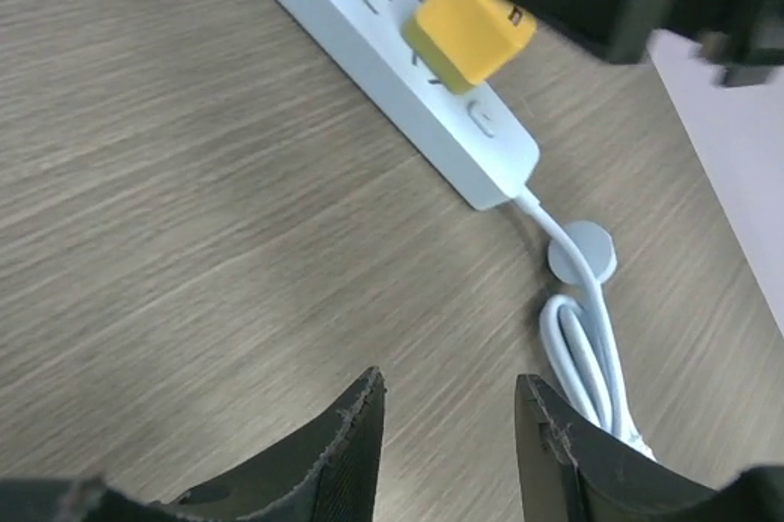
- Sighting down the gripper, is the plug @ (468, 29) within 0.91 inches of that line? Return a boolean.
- True
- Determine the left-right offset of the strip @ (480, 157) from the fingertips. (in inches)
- Right: 0.5 inches
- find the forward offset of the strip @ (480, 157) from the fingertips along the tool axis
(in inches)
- 6.2 inches
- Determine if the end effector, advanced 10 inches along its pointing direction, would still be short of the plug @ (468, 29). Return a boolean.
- False
